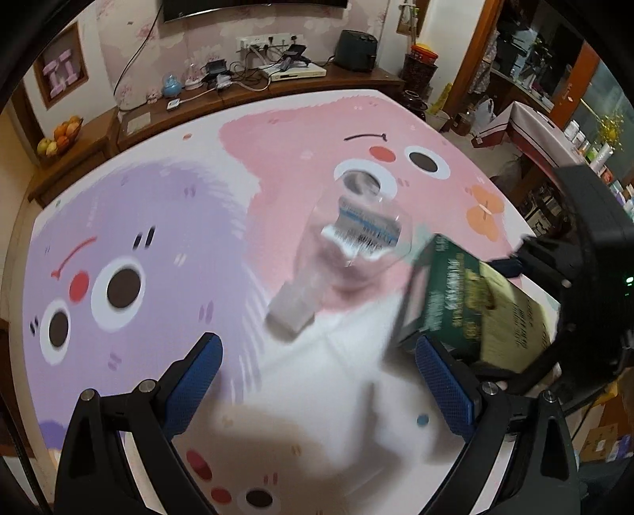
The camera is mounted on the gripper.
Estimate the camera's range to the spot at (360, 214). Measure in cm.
It's about 15.6 cm away.

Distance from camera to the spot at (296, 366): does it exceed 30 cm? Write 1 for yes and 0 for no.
0

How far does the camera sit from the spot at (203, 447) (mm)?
The depth is 110 mm.

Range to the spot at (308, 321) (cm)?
15.8 cm.

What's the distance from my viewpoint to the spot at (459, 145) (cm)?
Close to 156.5 cm.

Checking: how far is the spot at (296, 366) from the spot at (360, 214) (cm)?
approx 10.5 cm

